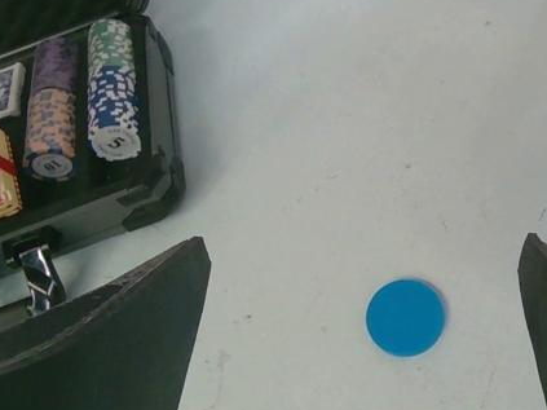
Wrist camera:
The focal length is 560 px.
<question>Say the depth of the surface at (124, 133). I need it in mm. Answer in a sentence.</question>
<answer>The depth is 448 mm.</answer>
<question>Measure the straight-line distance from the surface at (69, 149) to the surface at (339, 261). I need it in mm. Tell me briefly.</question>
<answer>Straight line: 227 mm.</answer>
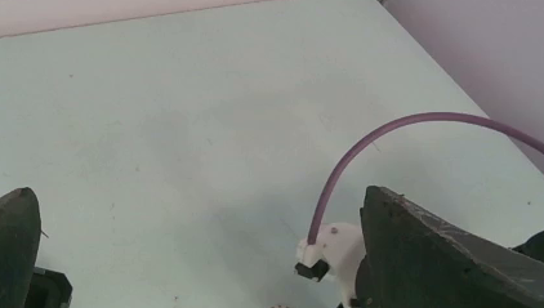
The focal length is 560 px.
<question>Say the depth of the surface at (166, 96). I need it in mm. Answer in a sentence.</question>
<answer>The depth is 719 mm.</answer>
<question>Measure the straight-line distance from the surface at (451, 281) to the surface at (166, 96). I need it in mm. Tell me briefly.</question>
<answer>Straight line: 649 mm.</answer>
